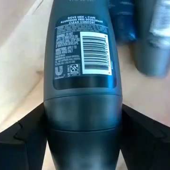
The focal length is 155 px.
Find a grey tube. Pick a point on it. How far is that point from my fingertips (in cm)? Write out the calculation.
Where the fingertips would meet: at (83, 110), depth: about 10.9 cm
Grey tube: at (83, 71), depth: about 7.3 cm
Forward = object depth - fingertip depth = 7.3 - 10.9 = -3.6 cm
Right of the fingertips: about -0.4 cm
Down from the fingertips: about -2.5 cm
Distance = sqrt(forward^2 + right^2 + down^2) = sqrt((-3.6)^2 + (-0.4)^2 + (-2.5)^2) = 4.4 cm
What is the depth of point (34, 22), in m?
0.135
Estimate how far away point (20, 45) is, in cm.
13.7
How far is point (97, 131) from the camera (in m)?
0.072
